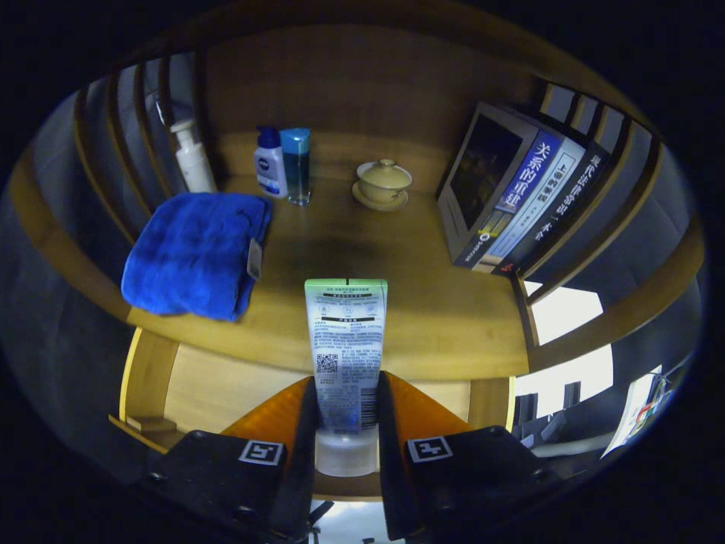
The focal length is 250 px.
Tell me if the surface at (520, 312) is beyond 60 centimetres from the camera.
no

Tell me if the surface at (326, 276) is beyond 68 centimetres from the camera.
no

Tell me if the surface at (170, 421) is beyond 20 centimetres from the camera.
yes

Tell me if the surface at (396, 104) is beyond 10 centimetres from the camera.
yes

Tell me if the surface at (272, 273) is beyond 38 centimetres from the camera.
no

Tell me if the surface at (469, 165) is beyond 60 centimetres from the camera.
no

Roughly how far is the surface at (469, 165) from the surface at (411, 104) in the actual scene? Round it.
approx 14 centimetres

From this vantage point, how far off is the surface at (411, 104)? Round it.
I'd estimate 29 centimetres.

